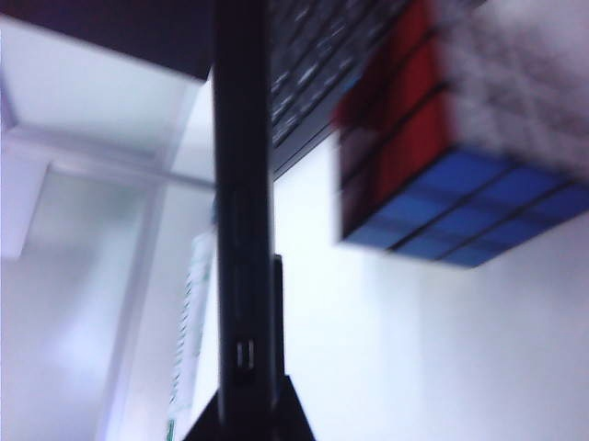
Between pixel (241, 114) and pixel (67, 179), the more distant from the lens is pixel (67, 179).
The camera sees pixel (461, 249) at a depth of 14.5 cm.
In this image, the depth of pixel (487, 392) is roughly 14.5 cm.
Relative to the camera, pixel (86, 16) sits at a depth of 36.6 cm.
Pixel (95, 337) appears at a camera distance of 74.0 cm.
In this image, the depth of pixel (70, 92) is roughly 64.2 cm.
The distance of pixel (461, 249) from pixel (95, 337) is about 75.2 cm.
